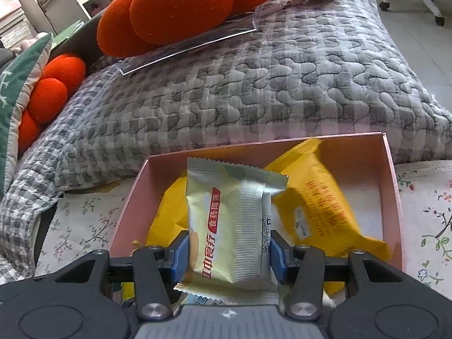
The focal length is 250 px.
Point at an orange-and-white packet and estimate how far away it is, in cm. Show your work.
Pixel: (223, 193)
Edges: (217, 298), (238, 164)
Size in the image = sqrt((238 - 217)^2 + (298 - 164)^2) = 136 px
Actual size ≈ 7.5 cm
Depth = focal length * actual size / size in the image = 250 * 7.5 / 136 = 13.8 cm
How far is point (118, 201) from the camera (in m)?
0.33
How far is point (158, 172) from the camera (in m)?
0.29
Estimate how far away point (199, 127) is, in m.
0.27
